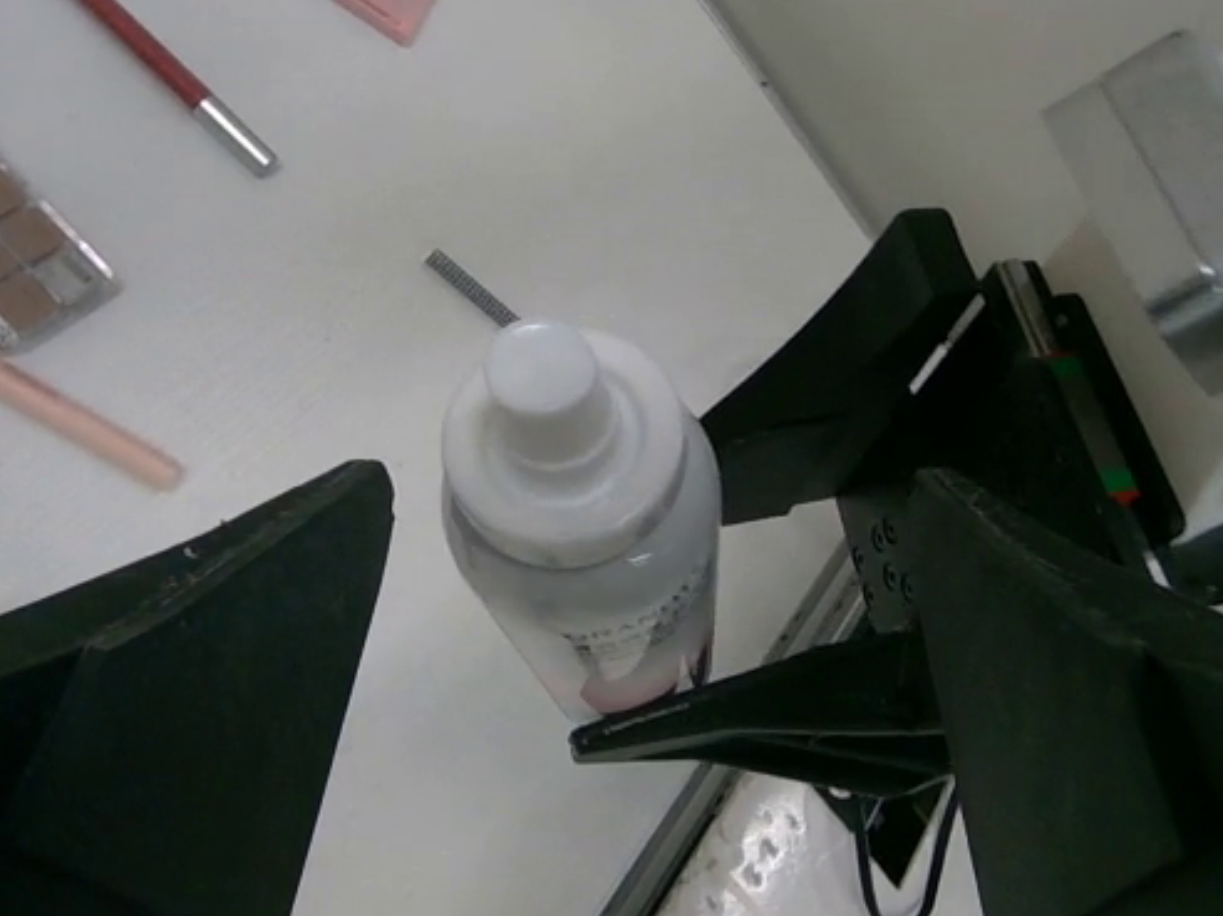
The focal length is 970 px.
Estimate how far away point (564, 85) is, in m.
0.590
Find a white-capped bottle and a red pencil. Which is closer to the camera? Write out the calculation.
White-capped bottle: at (581, 500), depth ≈ 13.0 cm
Red pencil: at (207, 107), depth ≈ 44.1 cm
Comparison: 13.0 < 44.1
Answer: white-capped bottle
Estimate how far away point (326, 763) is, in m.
0.126
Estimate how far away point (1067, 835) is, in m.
0.088
